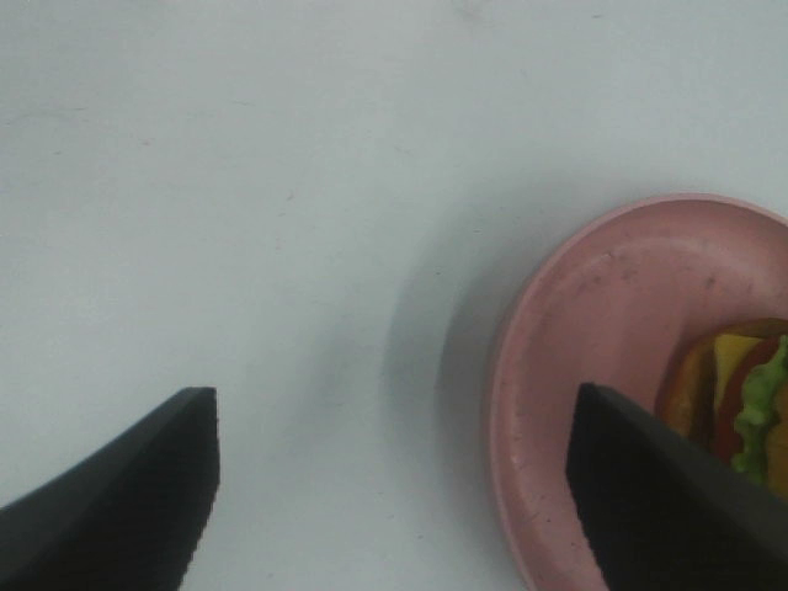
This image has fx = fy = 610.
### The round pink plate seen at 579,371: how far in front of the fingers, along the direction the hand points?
approximately 13.6 cm

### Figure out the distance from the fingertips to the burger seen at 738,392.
approximately 17.1 cm

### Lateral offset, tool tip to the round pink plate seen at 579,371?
right by 8.5 cm

